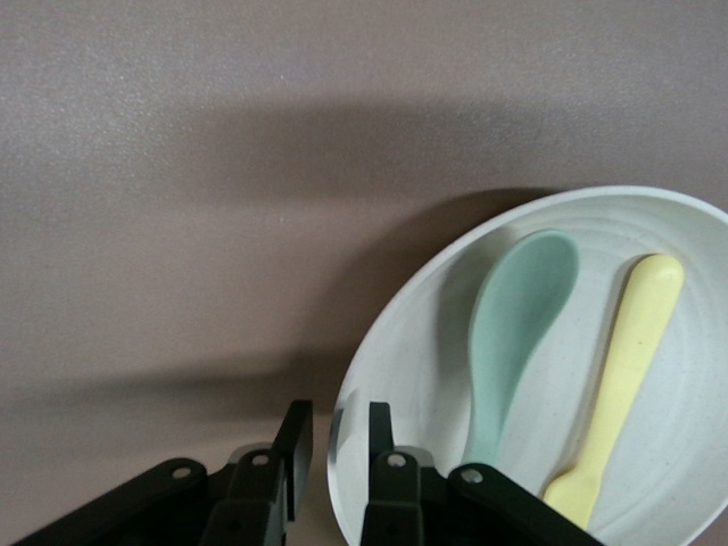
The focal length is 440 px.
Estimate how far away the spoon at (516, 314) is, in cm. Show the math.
Real size: about 7.6 cm
Opposite edges: (471, 415), (553, 233)
Size in the image = sqrt((553 - 471)^2 + (415 - 233)^2) = 200 px
Distance = focal length * real size / size in the image = 440 * 7.6 / 200 = 16.7 cm
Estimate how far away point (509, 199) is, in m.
0.17
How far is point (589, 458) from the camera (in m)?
0.20
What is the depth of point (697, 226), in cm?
16.8
